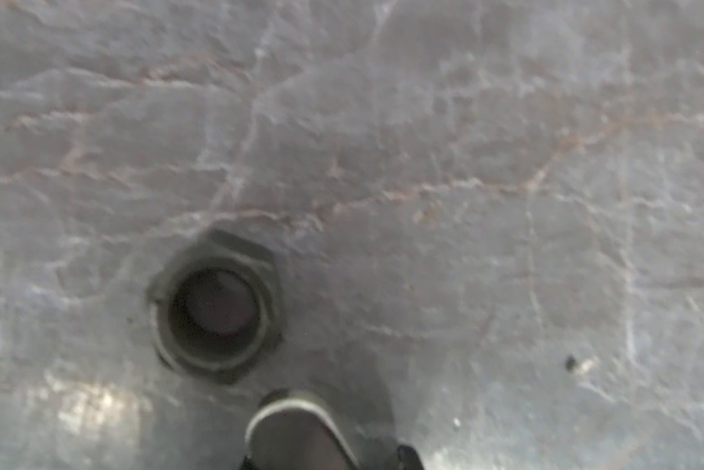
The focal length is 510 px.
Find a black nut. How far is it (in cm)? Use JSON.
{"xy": [218, 290], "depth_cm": 8.7}
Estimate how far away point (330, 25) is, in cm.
9.1
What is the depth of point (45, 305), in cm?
9.2
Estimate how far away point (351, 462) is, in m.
0.09
